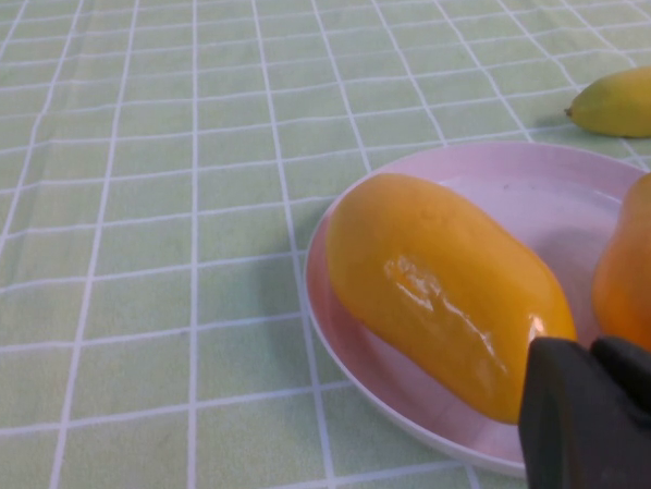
Q: What's the camera depth reading for the point at (90, 317), in centimetres?
A: 29.5 cm
Q: At what distance from the camera does the point at (385, 229) appear, in centimetres?
A: 24.8 cm
Q: Would you say the point at (403, 353) or the point at (626, 418) is farther from the camera?
A: the point at (403, 353)
Q: How far off is the point at (385, 229) from the point at (626, 418), in centimetres?
A: 17.1 cm
Q: What depth would a depth sensor at the camera report for the point at (274, 12), in centimetres?
A: 52.8 cm
